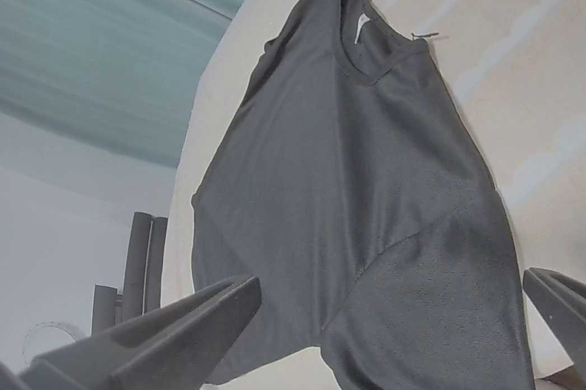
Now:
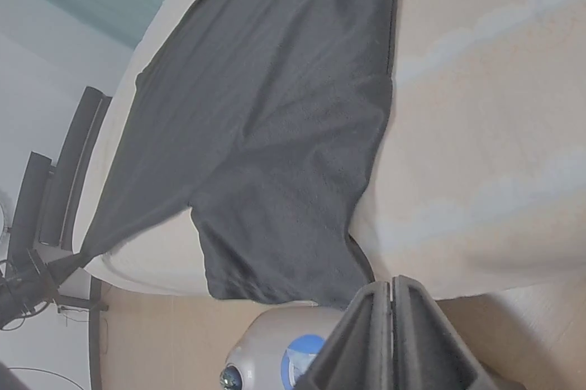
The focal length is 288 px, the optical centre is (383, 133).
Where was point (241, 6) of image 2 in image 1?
[283, 135]
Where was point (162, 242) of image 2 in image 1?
[282, 382]
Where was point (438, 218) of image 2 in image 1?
hidden
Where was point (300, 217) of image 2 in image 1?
[443, 360]
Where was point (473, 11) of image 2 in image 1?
[545, 127]
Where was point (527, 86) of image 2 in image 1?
out of view
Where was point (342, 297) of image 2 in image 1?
out of view
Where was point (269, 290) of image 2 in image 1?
out of view
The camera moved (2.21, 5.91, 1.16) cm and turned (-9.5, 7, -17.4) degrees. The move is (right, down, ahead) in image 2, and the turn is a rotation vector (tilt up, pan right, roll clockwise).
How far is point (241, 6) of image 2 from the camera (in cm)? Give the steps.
In image 1: (283, 135)
Lens distortion: too large to triangulate
Depth ≈ 31.4 cm
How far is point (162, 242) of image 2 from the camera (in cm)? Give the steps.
In image 1: (282, 382)
Lens distortion: too large to triangulate
Depth ≈ 23.2 cm
